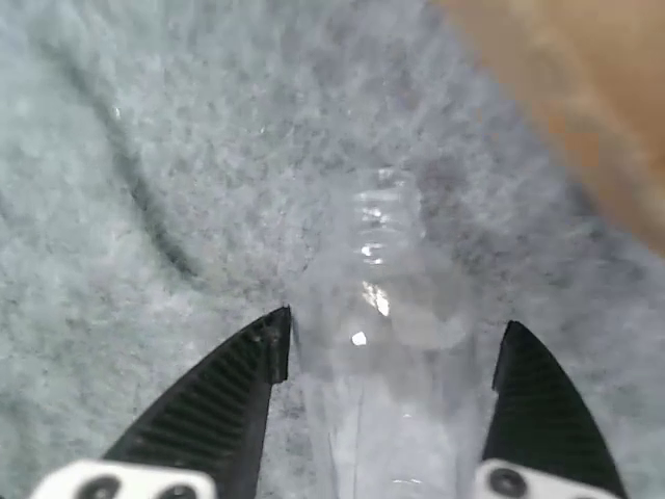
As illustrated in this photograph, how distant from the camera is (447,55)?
11.3cm

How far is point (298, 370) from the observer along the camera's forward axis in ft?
0.431

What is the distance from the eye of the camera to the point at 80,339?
0.135 m

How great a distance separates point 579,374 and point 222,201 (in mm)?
120

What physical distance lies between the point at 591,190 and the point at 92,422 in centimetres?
16.1

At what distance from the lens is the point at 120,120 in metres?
0.115

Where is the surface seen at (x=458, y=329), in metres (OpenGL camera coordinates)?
(0.032, -0.022, -0.129)

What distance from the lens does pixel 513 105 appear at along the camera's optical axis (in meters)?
0.117

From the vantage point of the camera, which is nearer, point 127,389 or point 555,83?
point 555,83

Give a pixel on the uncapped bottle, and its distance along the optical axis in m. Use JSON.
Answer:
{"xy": [379, 239], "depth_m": 0.122}

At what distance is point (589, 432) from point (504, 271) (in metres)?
0.056

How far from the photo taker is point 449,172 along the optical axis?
0.123m

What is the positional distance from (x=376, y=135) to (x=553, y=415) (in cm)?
7.4

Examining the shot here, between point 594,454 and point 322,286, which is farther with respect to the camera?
point 322,286

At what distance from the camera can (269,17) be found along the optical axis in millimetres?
109

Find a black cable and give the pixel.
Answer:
(136, 177)

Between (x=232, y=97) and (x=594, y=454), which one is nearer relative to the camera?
(x=594, y=454)

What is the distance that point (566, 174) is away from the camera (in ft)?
0.407

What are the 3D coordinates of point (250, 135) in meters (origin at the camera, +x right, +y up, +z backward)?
(-0.023, 0.029, -0.118)
